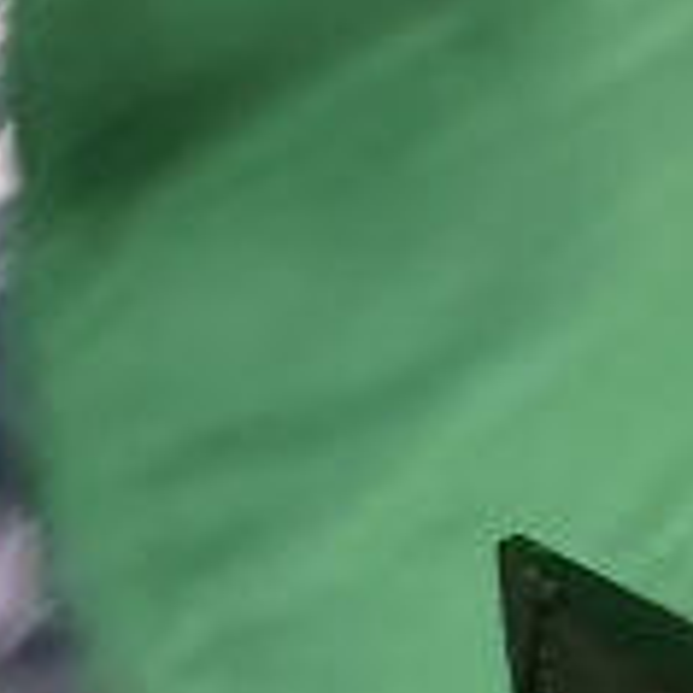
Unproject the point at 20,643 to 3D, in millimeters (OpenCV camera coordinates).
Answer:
(-75, 69, 322)

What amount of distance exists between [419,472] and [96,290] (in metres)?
0.12

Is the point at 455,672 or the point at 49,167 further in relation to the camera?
the point at 455,672

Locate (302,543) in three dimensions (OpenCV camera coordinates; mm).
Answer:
(-11, 49, 356)

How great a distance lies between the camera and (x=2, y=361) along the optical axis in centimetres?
28.2

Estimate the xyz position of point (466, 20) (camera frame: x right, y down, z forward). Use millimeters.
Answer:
(25, -69, 300)

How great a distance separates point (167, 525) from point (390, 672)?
0.335ft

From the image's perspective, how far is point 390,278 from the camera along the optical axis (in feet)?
1.07

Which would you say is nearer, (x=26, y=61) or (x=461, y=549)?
(x=26, y=61)

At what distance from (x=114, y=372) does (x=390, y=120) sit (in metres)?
0.08

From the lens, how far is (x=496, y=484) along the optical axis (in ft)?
1.26

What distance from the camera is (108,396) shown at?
0.987 ft

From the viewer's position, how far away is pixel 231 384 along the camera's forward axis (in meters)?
0.32

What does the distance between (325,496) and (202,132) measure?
11.0 centimetres

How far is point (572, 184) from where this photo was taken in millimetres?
342

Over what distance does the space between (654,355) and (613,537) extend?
6.3cm

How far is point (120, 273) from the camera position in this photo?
28.6 centimetres

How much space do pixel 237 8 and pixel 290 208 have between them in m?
0.05

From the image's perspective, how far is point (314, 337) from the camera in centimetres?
32.4

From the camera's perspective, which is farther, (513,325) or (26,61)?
(513,325)

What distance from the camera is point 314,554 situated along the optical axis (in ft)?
1.18
